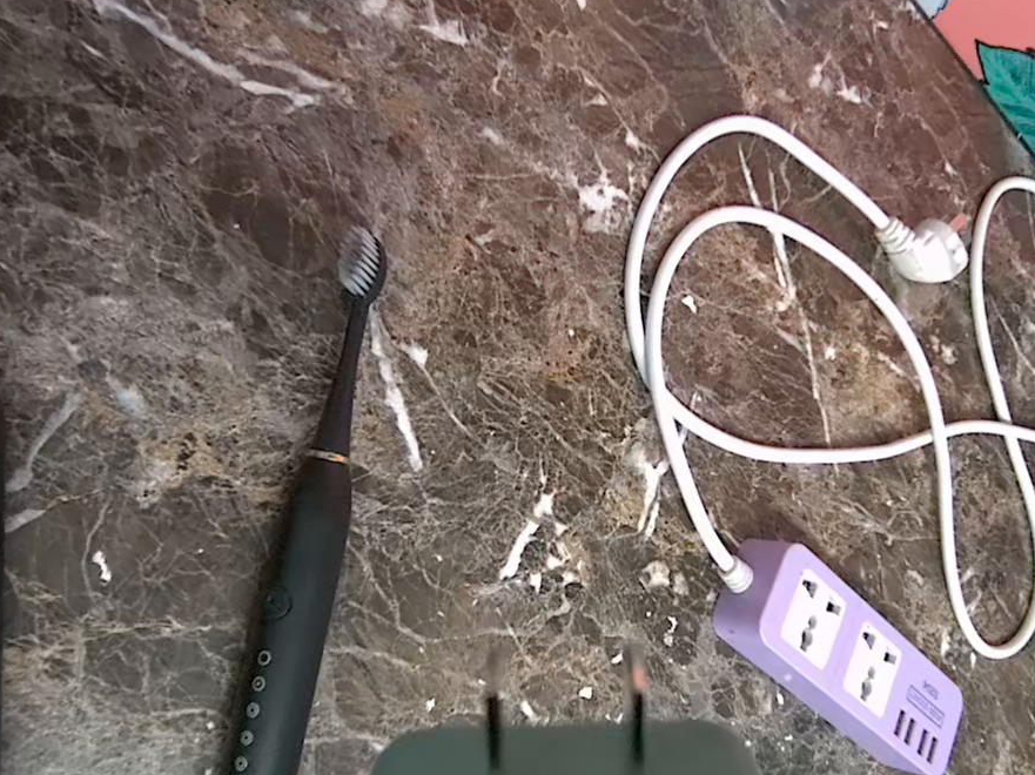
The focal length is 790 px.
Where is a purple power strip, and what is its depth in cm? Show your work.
Location: (801, 625)
Edges: (807, 704), (878, 614)
Size in the image = sqrt((878 - 807)**2 + (704 - 614)**2) = 115 px
Actual size ~ 5.6 cm
Depth = focal length * actual size / size in the image = 790 * 5.6 / 115 = 38.5 cm
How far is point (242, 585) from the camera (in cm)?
26.9
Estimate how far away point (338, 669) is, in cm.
28.5
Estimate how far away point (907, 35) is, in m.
0.484
